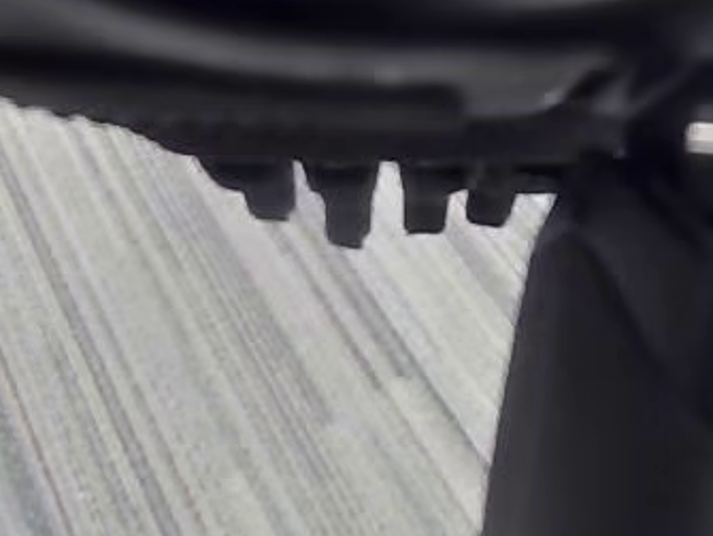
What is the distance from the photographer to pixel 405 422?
0.49 metres

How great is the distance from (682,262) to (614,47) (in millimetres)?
17

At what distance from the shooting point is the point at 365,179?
0.12 metres

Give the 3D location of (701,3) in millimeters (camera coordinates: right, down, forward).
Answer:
(25, -19, 43)

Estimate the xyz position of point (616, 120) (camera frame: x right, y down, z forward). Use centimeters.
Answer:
(2.2, -1.2, 5.1)

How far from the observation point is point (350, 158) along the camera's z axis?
6.6cm

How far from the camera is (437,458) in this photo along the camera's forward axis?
1.570 ft

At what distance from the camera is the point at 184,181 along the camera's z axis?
1.864 ft

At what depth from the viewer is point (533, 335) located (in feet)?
0.20

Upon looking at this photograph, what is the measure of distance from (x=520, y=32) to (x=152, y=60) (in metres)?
0.03

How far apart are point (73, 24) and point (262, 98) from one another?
0.01 m

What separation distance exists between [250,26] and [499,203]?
76mm

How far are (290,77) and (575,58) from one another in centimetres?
2.2

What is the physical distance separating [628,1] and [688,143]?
0.01 meters

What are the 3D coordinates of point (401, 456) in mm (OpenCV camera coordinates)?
(34, 142, 476)

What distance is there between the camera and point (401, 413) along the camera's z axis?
491mm

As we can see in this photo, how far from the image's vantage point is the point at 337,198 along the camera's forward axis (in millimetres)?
130

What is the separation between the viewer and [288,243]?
1.816 feet
